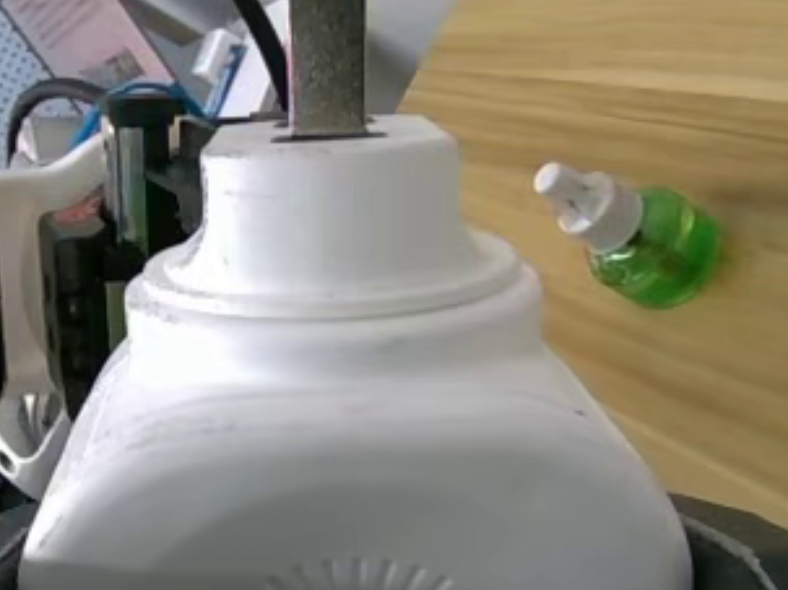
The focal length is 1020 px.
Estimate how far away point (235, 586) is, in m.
0.08
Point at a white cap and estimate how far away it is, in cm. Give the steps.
Location: (596, 206)
Edges: (540, 169), (634, 234)
Apparent span = sqrt((634 - 540)^2 + (234 - 169)^2) = 114 px
Physical span: about 4.6 cm
Depth = focal length * physical span / apparent span = 1020 * 4.6 / 114 = 41.2 cm
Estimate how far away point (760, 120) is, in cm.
40.8
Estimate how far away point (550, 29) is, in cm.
56.1
